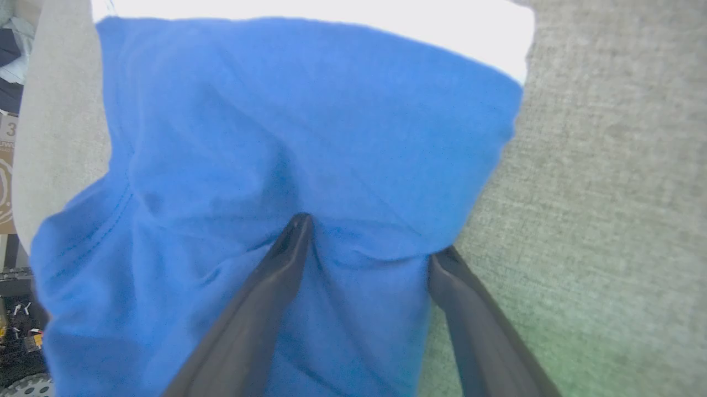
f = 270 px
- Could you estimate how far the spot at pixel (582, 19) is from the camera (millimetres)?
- 75 mm, roughly.
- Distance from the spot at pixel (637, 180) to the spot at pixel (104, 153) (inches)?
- Roughly 10 in in a straight line.
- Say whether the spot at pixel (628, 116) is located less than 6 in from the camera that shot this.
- yes
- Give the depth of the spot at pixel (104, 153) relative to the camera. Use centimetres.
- It's about 17 cm away.
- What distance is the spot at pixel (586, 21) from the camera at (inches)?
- 3 in, roughly.
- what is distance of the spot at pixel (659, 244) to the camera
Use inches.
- That's 3 in.
